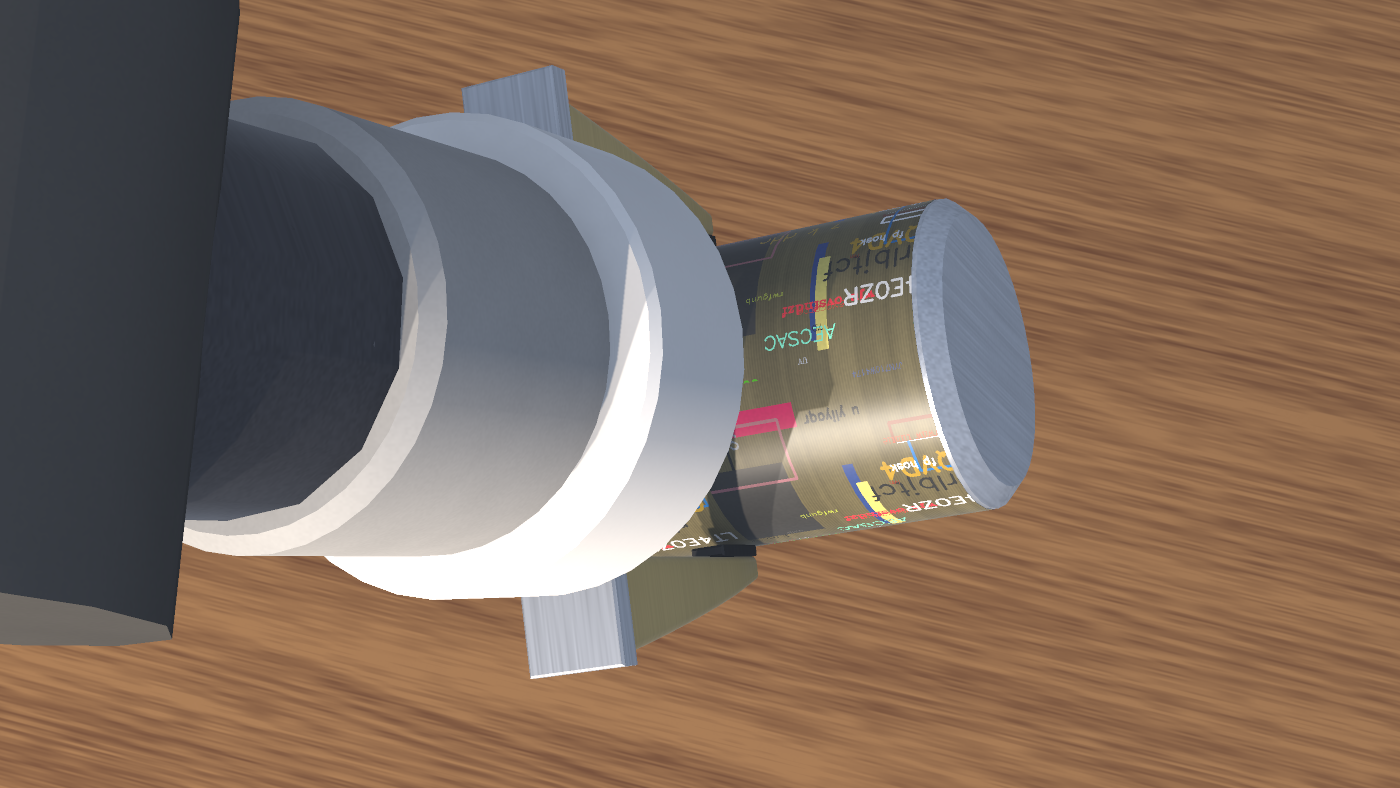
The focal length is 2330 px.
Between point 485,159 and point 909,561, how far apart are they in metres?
0.314

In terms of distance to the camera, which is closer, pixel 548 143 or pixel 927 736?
pixel 548 143

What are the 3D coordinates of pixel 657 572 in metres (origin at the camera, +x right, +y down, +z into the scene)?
(-0.008, 0.035, 0.453)

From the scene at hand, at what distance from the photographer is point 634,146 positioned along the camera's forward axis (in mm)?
701

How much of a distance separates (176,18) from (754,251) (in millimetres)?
227

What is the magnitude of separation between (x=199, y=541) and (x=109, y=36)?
10.5 cm

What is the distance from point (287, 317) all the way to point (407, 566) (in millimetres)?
99

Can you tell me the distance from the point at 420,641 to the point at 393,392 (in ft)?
1.134

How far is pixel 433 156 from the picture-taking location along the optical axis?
0.358 metres

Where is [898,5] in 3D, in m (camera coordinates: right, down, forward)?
(0.060, -0.118, 0.708)

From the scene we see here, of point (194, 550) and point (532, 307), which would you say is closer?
point (532, 307)

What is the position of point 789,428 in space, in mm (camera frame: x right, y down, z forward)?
(18, 7, 472)

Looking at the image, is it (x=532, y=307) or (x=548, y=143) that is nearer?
(x=532, y=307)

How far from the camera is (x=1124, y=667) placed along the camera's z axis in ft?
2.179

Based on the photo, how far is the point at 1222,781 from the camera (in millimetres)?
657

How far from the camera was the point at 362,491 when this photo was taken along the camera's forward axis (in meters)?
0.339

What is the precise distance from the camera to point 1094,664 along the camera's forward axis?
0.665 metres

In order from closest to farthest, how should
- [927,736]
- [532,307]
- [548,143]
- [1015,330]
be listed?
[532,307]
[548,143]
[1015,330]
[927,736]

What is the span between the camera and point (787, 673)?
0.667 m

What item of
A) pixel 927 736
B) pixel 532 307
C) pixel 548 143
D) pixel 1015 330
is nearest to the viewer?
pixel 532 307

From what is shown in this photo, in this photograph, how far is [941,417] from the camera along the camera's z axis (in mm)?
461

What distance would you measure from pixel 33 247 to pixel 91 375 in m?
0.016

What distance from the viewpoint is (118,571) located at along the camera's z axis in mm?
263
